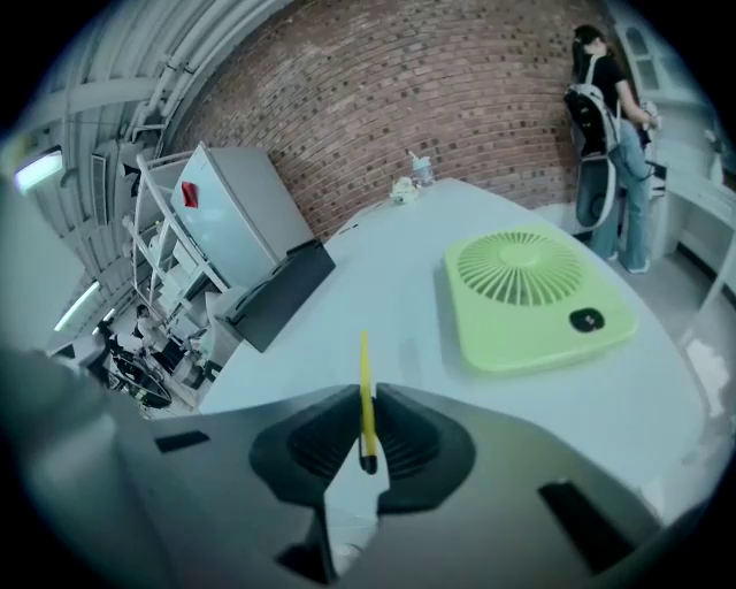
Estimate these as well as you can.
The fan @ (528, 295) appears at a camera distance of 10.1 centimeters.
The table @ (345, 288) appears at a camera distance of 30.0 centimeters.
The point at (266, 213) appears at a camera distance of 88.2 centimeters.
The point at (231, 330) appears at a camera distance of 25.4 centimeters.
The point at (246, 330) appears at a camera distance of 23.4 centimeters.
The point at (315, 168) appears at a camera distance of 104.8 centimeters.
